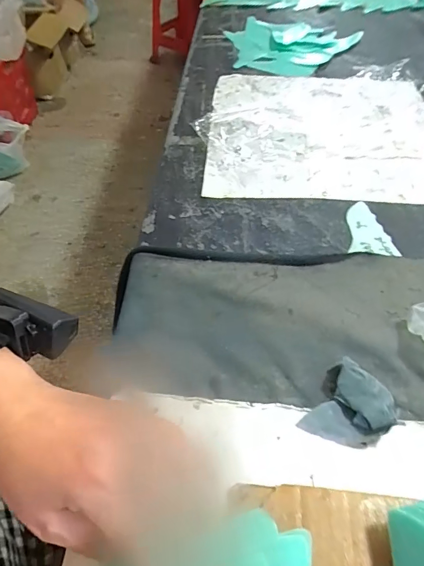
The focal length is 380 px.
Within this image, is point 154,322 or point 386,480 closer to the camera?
point 386,480

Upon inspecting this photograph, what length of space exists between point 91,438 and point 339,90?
605 mm

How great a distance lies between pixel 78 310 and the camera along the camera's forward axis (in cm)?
120.7

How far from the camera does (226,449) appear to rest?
28.2 cm

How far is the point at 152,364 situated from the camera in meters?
0.34

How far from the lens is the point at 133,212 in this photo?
1483mm

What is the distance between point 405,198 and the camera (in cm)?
44.9

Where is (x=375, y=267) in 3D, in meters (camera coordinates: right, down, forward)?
(0.166, -0.015, 0.383)

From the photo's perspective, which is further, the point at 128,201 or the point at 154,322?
the point at 128,201

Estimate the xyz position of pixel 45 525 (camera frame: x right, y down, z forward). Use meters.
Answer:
(-0.091, 0.132, 0.205)

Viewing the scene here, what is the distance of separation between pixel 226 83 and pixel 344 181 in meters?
0.29

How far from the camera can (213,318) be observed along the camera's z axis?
35.5cm

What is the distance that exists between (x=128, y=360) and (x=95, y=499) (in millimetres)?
154

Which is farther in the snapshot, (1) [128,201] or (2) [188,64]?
(1) [128,201]

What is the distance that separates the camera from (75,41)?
2.27m

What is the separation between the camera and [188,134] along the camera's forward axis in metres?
0.54

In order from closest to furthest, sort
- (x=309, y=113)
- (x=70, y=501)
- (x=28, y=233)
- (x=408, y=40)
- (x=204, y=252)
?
1. (x=70, y=501)
2. (x=204, y=252)
3. (x=309, y=113)
4. (x=408, y=40)
5. (x=28, y=233)

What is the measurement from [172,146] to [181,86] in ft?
0.57

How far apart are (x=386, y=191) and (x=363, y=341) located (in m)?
0.21

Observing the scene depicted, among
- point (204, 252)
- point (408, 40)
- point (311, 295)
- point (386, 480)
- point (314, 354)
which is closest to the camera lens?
point (386, 480)

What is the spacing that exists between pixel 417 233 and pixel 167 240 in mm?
275

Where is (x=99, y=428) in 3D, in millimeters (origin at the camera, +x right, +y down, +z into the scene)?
(-63, 82, 211)

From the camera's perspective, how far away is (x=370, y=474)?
0.28m
